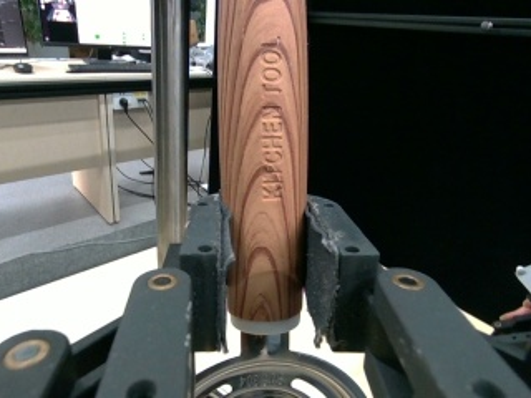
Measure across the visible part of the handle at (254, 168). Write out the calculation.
Real size ~ 2.5 cm
Endpoints: (219, 168), (307, 168)
Size in pixels = 307 - 219 = 88 px
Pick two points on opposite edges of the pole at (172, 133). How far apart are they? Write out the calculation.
Real size ~ 1.8 cm
Endpoints: (155, 133), (187, 133)
Size in pixels = 187 - 155 = 32 px
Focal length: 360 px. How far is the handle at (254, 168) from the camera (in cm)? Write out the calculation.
Distance from the camera = focal length * real size / size in pixels = 360 * 2.5 / 88 = 10.2 cm
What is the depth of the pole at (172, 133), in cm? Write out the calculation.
Distance from the camera = focal length * real size / size in pixels = 360 * 1.8 / 32 = 20.2 cm
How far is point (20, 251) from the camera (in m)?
1.759
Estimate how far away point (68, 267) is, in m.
1.690
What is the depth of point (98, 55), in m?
2.067
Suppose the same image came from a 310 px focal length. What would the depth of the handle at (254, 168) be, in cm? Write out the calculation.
Distance from the camera = focal length * real size / size in pixels = 310 * 2.5 / 88 = 8.8 cm
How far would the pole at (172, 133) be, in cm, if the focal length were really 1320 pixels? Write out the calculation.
Distance from the camera = focal length * real size / size in pixels = 1320 * 1.8 / 32 = 74.2 cm
